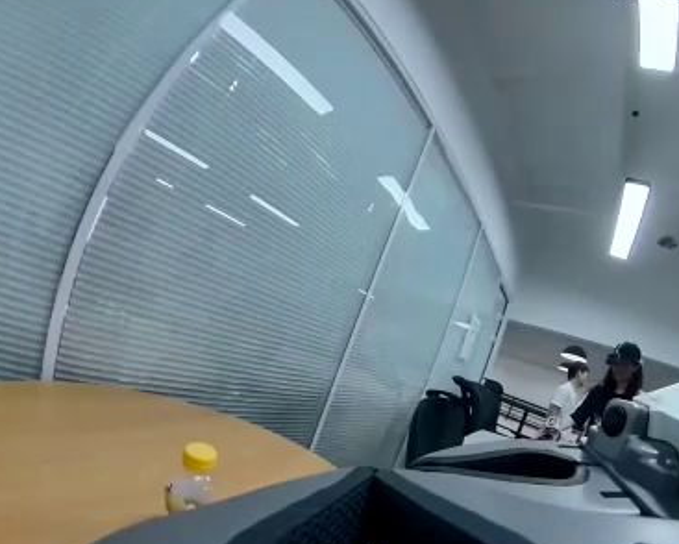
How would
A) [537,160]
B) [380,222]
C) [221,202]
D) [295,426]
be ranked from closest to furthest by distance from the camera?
1. [221,202]
2. [295,426]
3. [380,222]
4. [537,160]

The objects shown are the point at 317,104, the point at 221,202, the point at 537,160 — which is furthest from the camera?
the point at 537,160

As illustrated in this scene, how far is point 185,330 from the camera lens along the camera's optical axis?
81.7cm

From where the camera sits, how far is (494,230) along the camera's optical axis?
2488 mm

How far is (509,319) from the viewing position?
3596 millimetres

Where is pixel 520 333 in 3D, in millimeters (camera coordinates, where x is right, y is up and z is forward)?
(2850, -886, 3773)

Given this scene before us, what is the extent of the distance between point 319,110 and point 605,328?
14.396ft

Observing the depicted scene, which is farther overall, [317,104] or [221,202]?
[317,104]

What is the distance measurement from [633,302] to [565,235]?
143.4 cm

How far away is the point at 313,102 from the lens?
1.02m

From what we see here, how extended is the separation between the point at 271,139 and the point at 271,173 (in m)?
0.11

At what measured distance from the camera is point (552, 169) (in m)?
2.54

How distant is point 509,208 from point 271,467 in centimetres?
317.1

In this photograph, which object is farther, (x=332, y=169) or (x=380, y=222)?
(x=380, y=222)

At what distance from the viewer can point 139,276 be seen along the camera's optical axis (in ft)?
2.35

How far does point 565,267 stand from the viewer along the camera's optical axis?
3411 millimetres

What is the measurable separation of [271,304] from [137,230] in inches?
19.53

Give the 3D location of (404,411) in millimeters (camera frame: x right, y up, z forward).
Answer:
(470, -1027, 1847)

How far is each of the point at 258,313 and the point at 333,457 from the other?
3.296 ft

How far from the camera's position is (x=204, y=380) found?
0.86 metres

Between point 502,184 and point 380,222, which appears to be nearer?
point 380,222

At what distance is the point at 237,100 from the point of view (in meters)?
0.84

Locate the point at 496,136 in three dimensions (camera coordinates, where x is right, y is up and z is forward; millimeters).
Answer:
(1351, 1282, 2244)
